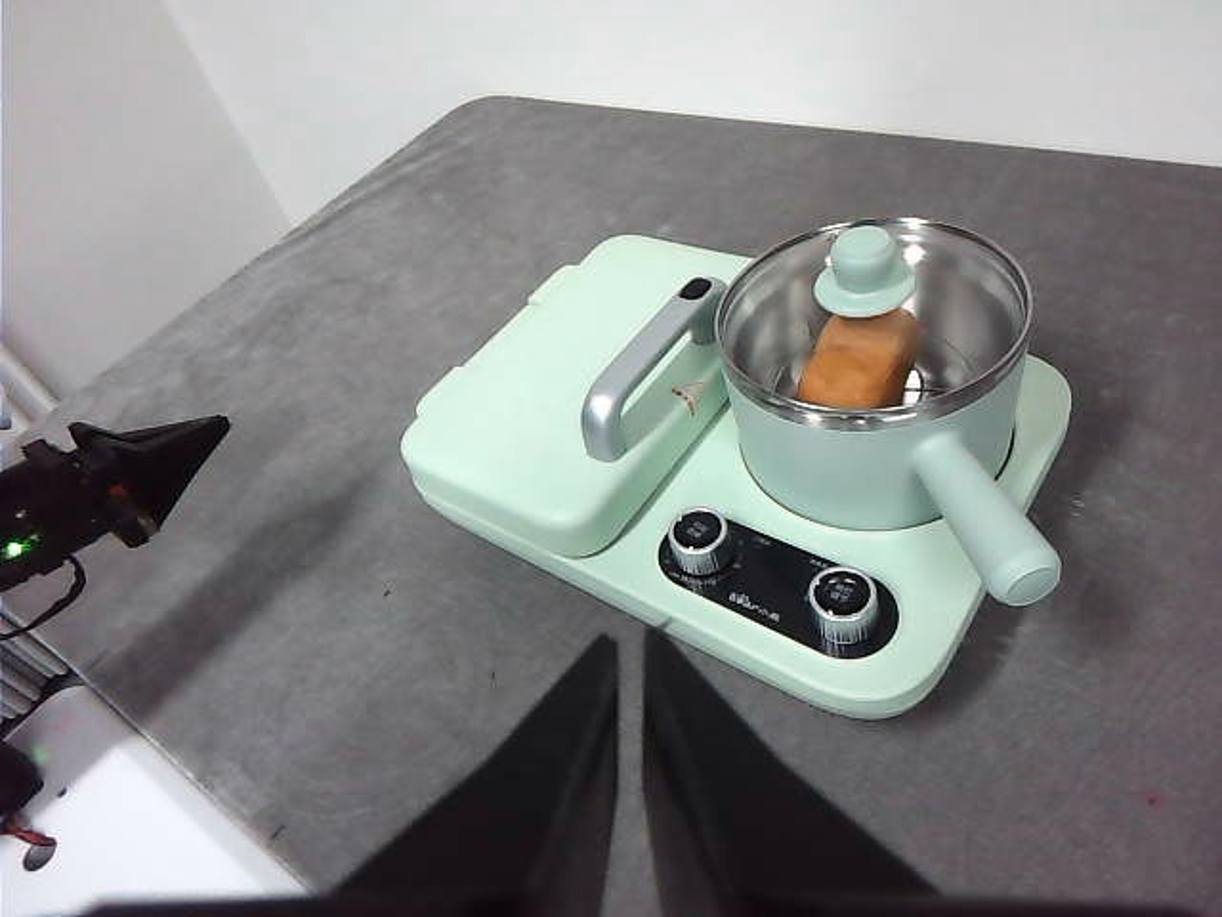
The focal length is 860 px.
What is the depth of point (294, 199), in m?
1.59
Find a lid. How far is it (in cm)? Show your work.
Location: (969, 295)
Edges: (720, 345), (1030, 301)
Apparent size = √((1030 − 720)² + (345 − 301)²) = 313 px
Real size ≈ 15.7 cm
Depth = focal length × real size ÷ apparent size = 860 × 15.7 ÷ 313 = 43.1 cm
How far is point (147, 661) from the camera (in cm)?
59.7
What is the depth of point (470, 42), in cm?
108.2
